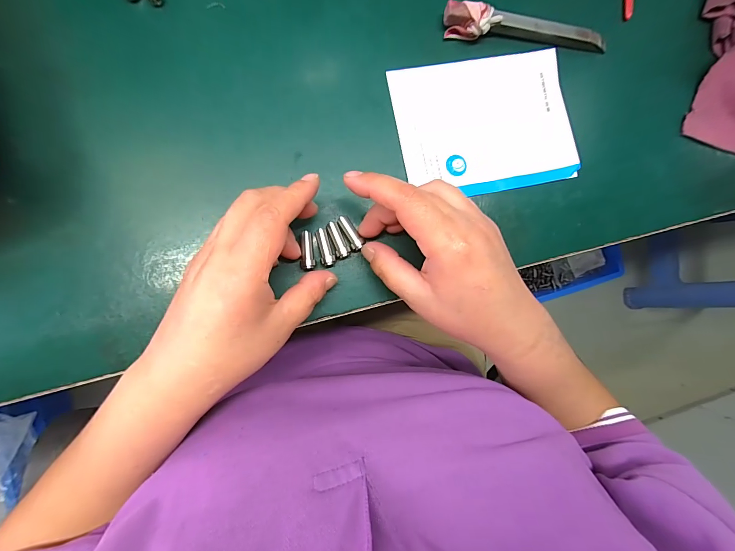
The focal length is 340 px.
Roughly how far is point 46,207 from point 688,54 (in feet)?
1.727

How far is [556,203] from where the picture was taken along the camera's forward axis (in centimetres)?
27.8

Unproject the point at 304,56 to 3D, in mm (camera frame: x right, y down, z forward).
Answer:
(-47, -162, 251)

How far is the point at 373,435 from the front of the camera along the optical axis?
201 mm

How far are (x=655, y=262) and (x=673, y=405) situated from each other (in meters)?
0.561

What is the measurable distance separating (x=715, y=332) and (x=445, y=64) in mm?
1342

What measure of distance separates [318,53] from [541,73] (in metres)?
0.180

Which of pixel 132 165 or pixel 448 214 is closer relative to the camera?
pixel 448 214

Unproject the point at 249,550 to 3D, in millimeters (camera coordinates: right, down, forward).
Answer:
(-54, 126, 155)

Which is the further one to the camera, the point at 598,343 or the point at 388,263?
the point at 598,343

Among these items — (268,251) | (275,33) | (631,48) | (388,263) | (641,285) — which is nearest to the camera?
(268,251)

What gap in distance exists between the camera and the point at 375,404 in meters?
0.217

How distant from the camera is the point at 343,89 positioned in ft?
0.832

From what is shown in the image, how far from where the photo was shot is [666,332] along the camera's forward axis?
44.36 inches

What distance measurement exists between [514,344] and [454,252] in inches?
2.92

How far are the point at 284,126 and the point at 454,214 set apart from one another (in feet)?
0.471

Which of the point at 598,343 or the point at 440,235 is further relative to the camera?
the point at 598,343

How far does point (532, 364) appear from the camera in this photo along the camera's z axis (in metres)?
0.219

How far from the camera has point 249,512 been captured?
166mm

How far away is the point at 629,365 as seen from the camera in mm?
1227

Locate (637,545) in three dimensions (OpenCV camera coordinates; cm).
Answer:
(12.6, 12.6, 15.8)

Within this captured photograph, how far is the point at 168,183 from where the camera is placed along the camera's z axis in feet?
0.798

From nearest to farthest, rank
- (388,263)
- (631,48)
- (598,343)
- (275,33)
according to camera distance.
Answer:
(388,263)
(275,33)
(631,48)
(598,343)
